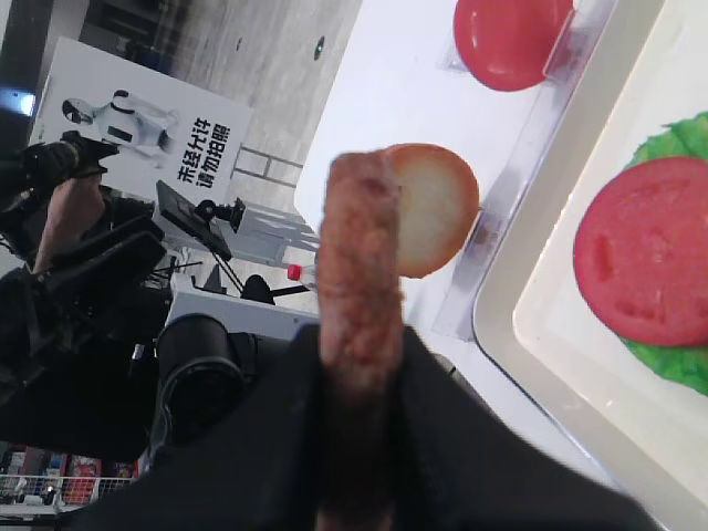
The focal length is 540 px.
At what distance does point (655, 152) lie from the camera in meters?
0.25

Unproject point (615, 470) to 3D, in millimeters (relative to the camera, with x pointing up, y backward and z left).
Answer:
(-99, -242, -115)

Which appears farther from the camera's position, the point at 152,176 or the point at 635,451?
the point at 152,176

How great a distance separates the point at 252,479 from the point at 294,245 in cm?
140.1

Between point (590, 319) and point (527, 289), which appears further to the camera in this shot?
point (527, 289)

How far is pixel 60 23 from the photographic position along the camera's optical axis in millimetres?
5186

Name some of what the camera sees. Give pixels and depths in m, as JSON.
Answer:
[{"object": "patty", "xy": [360, 278], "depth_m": 0.094}, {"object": "tomato slice", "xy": [647, 249], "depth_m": 0.234}]

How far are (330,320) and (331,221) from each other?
0.74 inches

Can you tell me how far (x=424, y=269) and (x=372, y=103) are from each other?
0.967ft

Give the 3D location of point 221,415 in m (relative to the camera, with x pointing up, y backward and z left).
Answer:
(-0.129, -0.421, 0.105)

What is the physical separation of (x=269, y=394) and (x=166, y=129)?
2957 mm

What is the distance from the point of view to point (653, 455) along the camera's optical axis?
9.53 inches

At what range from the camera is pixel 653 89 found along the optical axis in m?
0.29

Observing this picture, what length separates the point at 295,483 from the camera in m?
0.07

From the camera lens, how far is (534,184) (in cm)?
31.7

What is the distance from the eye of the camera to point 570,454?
0.28 metres

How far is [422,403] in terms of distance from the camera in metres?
0.08

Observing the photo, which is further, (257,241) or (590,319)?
(257,241)
